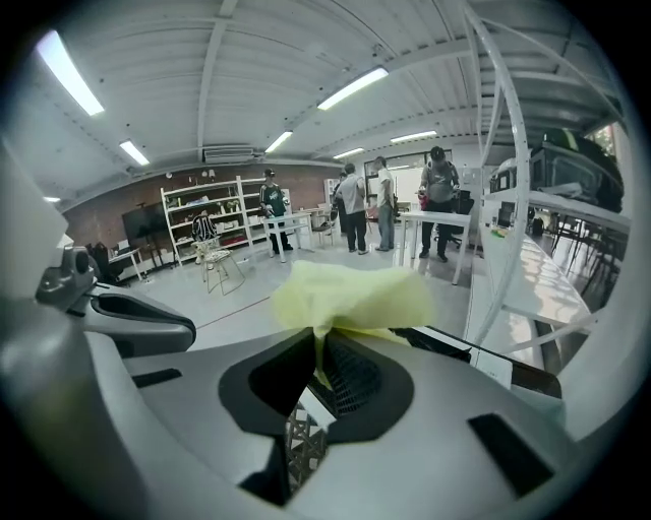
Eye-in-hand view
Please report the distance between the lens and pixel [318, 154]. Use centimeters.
around 491.2 centimeters
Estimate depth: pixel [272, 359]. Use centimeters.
around 6.2 centimeters
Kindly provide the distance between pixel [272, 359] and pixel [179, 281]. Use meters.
around 3.441 meters
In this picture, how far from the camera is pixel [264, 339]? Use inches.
around 3.2 inches
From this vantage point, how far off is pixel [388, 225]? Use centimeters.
around 261.3 centimeters
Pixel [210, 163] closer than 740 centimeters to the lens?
yes
